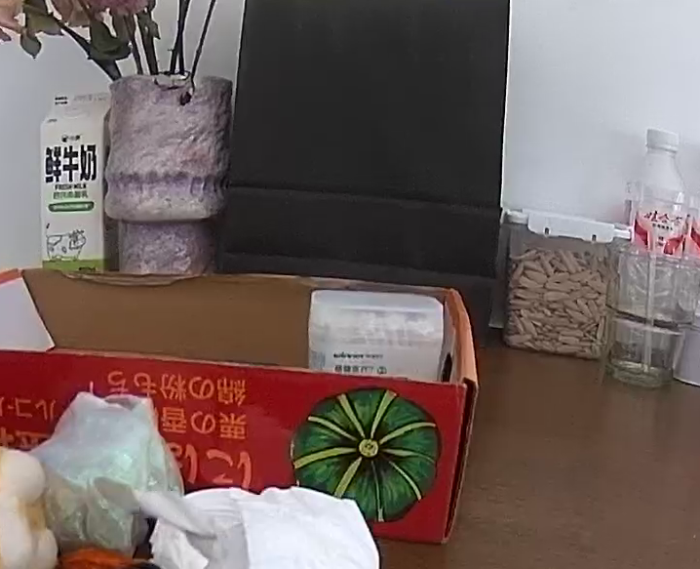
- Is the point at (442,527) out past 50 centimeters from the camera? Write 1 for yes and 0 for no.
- 0
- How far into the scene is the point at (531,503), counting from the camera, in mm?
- 332 millimeters.
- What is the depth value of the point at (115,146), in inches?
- 27.6 inches.
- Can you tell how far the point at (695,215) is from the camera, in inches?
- 26.0 inches.
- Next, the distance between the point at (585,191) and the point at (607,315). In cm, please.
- 17.2 centimeters.
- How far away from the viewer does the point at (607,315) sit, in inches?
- 23.8 inches.
